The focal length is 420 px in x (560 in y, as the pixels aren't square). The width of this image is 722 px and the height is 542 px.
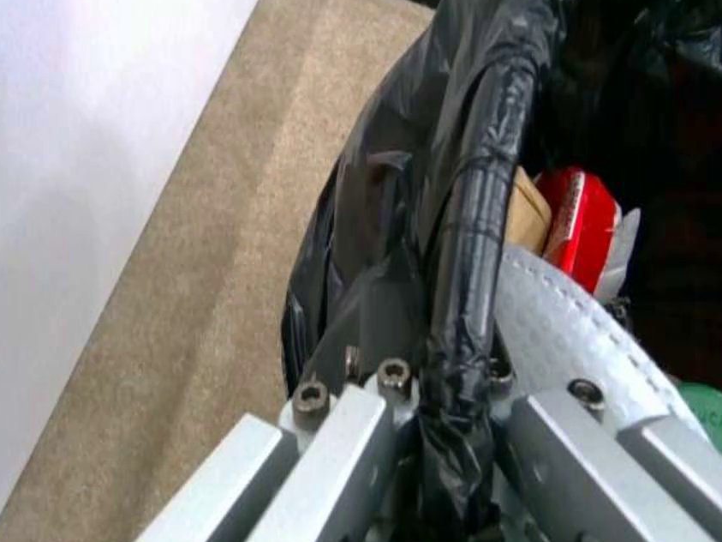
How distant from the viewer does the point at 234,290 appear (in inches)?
20.54

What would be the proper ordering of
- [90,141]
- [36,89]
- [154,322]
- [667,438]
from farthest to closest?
1. [154,322]
2. [90,141]
3. [36,89]
4. [667,438]

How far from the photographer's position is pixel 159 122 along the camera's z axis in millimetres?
505

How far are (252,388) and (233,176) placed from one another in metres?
0.234

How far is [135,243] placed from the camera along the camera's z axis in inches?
20.03

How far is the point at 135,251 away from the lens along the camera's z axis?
1.692 feet

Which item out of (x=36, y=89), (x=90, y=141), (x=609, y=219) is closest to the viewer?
(x=609, y=219)

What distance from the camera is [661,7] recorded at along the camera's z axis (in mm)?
171

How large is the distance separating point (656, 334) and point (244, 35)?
0.686m

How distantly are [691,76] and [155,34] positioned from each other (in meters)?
0.486

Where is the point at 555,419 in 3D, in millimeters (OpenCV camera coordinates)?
(36, 21, 76)

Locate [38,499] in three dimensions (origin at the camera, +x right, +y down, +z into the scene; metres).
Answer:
(-0.302, 0.160, 0.401)

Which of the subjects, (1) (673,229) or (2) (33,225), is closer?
(1) (673,229)

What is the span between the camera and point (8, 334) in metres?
0.343

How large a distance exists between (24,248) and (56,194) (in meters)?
0.044

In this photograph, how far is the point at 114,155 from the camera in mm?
433

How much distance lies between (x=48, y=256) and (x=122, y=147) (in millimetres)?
117

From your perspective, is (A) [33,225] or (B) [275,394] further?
(B) [275,394]

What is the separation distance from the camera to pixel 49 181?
35.4cm

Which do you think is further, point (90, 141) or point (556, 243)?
point (90, 141)

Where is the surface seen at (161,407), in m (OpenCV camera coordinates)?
(-0.211, 0.109, 0.452)

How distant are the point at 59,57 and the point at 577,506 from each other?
1.373 feet

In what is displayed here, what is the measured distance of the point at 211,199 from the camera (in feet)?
1.863
